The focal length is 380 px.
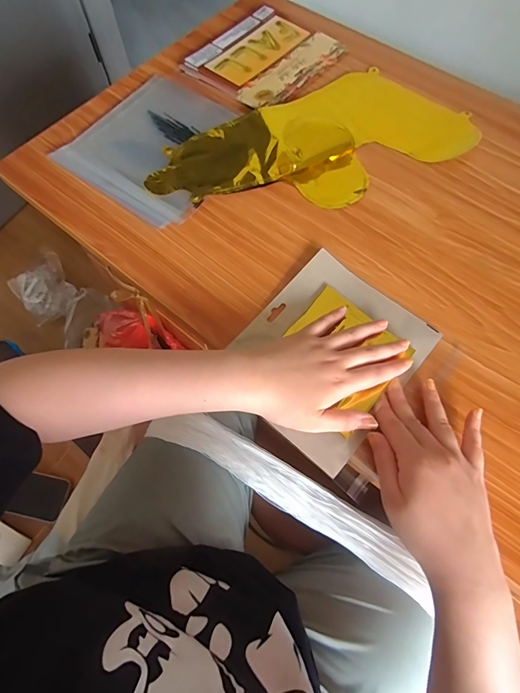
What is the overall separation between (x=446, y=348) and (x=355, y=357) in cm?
11.1

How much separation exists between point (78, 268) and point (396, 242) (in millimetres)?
1203

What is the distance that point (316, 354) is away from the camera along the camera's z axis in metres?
0.356

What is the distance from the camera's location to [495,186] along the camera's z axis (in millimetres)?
485

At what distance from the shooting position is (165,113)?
0.525 meters

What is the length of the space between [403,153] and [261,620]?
1.979 ft

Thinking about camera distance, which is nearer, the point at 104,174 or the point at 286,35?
the point at 104,174

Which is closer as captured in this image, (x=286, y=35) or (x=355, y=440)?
(x=355, y=440)

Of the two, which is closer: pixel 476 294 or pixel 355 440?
pixel 355 440

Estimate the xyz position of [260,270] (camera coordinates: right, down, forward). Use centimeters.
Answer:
(0.0, -8.8, 43.7)

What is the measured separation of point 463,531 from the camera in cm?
28.6

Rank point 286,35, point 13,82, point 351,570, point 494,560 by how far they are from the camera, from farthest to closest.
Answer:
point 13,82 > point 286,35 > point 351,570 > point 494,560

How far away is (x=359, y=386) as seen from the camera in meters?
0.354

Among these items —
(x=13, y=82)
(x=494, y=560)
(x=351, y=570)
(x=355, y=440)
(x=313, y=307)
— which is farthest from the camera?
(x=13, y=82)

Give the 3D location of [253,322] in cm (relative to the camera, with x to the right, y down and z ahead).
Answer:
(-0.7, -2.6, 40.8)

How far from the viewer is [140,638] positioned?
0.908 feet

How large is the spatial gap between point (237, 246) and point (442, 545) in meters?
0.357

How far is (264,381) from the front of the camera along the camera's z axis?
1.103 ft

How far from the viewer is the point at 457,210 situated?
47.1 centimetres

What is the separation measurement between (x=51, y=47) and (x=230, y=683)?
1.676 metres

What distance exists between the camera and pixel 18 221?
1.391m

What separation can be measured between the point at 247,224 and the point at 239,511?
411 mm

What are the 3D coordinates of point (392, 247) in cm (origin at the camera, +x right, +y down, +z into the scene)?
(15.7, -11.7, 44.7)
